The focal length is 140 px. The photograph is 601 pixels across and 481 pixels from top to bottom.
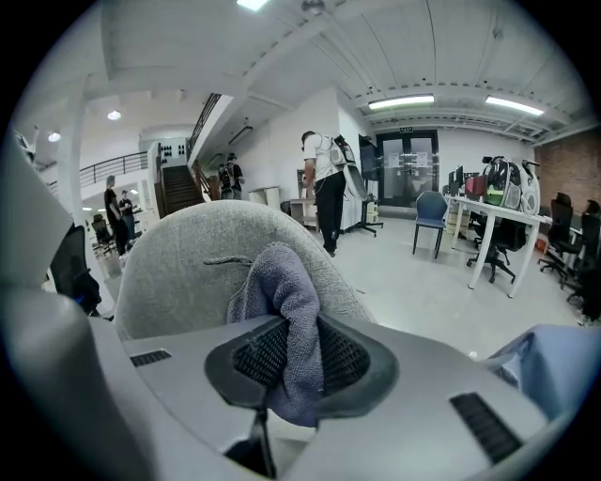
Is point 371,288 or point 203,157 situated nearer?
point 371,288

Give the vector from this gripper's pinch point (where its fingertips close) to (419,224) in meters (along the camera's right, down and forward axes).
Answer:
(1.515, -0.297, 1.464)

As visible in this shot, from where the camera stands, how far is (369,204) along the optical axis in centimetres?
319.3

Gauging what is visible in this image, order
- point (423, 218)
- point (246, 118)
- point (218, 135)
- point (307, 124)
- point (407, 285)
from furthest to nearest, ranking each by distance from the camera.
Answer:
point (218, 135)
point (246, 118)
point (307, 124)
point (423, 218)
point (407, 285)

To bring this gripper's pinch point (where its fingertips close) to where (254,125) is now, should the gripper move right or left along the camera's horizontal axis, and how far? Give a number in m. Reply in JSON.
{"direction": "left", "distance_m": 1.419}

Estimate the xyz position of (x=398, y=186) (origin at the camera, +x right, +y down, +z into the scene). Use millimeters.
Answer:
(3077, -1836, 3994)

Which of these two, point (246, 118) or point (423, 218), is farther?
point (246, 118)

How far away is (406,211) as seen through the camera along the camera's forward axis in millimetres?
4012

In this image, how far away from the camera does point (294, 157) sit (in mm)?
2949

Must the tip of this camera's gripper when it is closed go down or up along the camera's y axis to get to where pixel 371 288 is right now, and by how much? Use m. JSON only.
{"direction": "down", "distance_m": 0.369}

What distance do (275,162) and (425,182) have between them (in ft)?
14.591

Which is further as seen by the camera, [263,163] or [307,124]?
[263,163]

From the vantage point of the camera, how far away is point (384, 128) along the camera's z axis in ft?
10.621

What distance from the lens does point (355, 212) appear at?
123.44 inches

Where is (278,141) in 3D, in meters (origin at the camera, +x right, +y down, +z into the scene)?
(-0.650, -2.528, 3.094)

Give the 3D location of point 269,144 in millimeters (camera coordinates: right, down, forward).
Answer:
(-948, -2634, 3316)

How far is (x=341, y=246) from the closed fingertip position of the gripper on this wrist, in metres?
2.205

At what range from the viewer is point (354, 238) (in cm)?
254.6

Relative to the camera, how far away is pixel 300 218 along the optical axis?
3.271 meters

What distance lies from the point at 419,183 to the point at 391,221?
66.11 inches

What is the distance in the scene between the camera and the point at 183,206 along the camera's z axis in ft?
11.967

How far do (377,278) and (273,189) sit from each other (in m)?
2.935

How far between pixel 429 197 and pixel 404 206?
9.436 ft

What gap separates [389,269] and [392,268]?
51mm

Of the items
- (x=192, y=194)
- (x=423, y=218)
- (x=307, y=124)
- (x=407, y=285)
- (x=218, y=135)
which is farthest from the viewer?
(x=192, y=194)

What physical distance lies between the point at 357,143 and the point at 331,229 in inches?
95.74

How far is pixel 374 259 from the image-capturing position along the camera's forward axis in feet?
5.566
